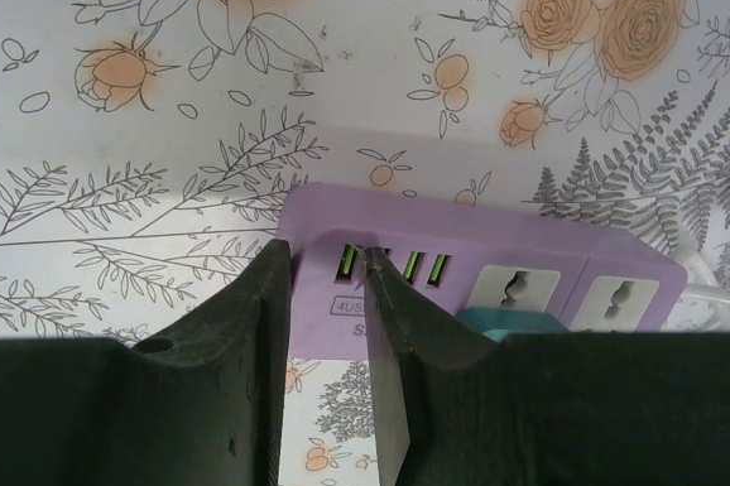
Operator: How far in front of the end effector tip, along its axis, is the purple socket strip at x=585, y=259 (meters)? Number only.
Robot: 0.011
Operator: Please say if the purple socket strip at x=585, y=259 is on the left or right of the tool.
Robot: right
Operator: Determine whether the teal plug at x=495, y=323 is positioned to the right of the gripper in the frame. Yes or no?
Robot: yes
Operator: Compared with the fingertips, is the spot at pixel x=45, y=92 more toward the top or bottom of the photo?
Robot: top
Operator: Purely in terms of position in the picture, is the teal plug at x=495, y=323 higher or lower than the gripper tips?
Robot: lower
